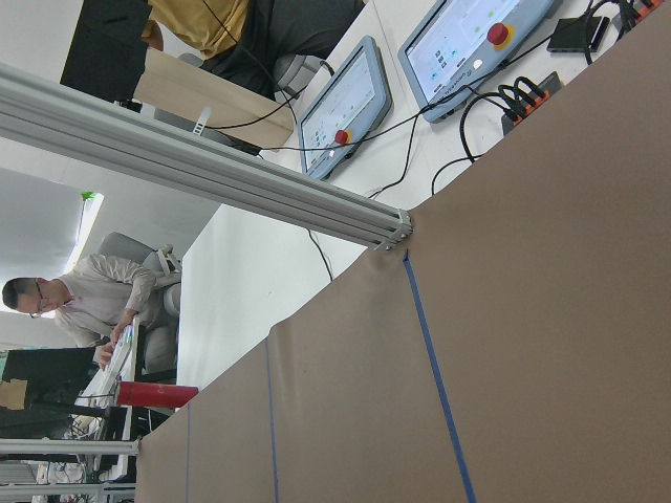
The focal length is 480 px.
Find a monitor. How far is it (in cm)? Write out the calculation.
Location: (350, 107)
Opposite edges: (303, 167), (383, 66)
Span in the image = sqrt((383 - 303)^2 + (167 - 66)^2) = 129 px
Physical span ≈ 29.9 cm
Depth = focal length * physical span / span in the image = 480 * 29.9 / 129 = 111.3 cm
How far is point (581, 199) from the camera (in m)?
0.48
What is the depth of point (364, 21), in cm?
112.6
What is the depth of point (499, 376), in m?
0.51
